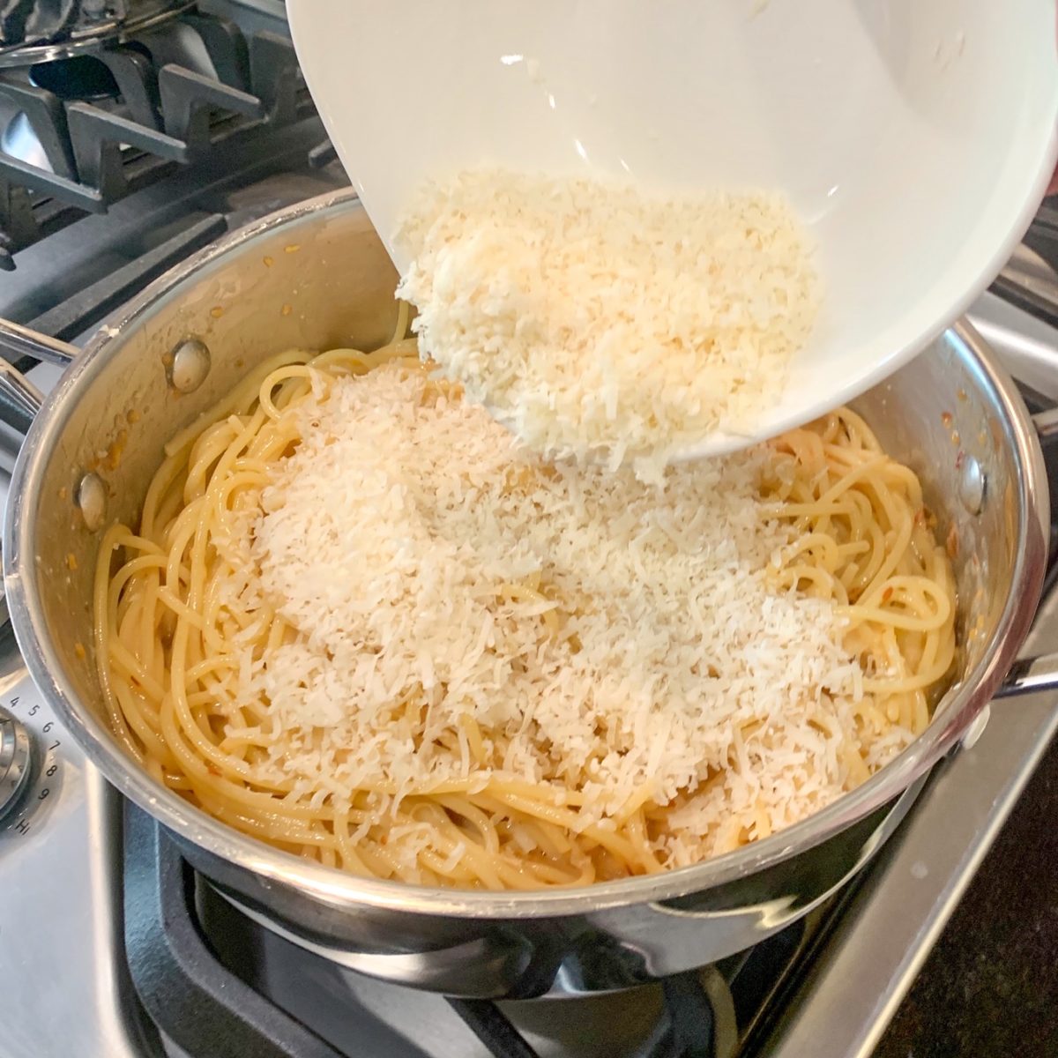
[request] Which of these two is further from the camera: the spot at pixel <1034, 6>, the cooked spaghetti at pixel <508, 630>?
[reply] The cooked spaghetti at pixel <508, 630> is the farther one.
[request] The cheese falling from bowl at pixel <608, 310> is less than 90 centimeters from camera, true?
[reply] Yes
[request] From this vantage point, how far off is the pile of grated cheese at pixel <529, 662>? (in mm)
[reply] Maybe 419 millimeters.
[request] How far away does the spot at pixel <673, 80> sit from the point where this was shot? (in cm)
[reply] It's 42.1 centimeters away.
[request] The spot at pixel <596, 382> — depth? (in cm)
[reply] That's 37.8 centimeters.
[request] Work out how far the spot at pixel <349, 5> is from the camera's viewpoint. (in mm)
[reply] Looks like 399 millimeters.
